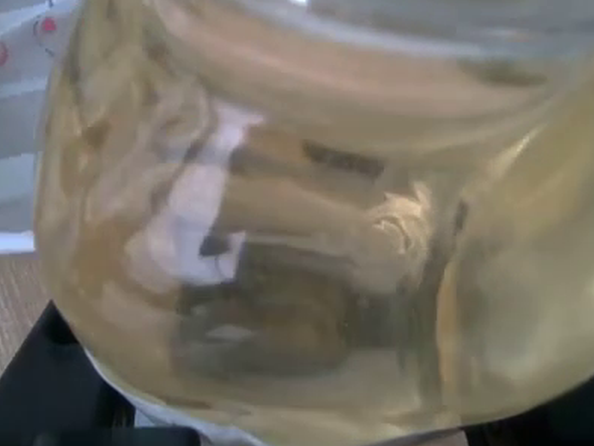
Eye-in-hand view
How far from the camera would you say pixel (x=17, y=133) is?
about 26.4 cm

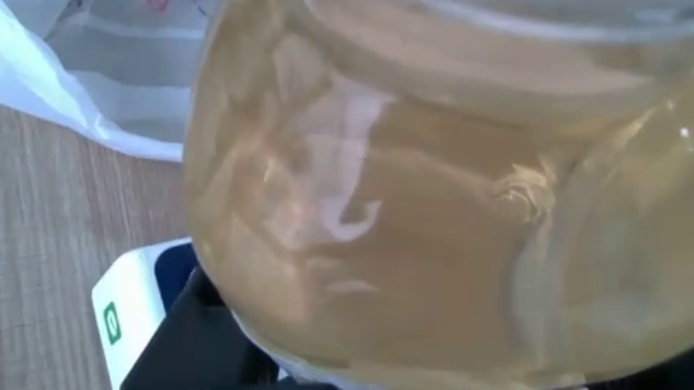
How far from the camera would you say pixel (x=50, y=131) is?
about 27.1 cm

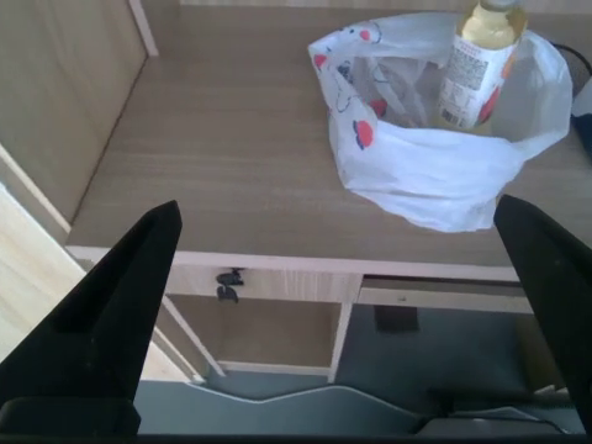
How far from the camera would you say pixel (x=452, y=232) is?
about 41.8 cm

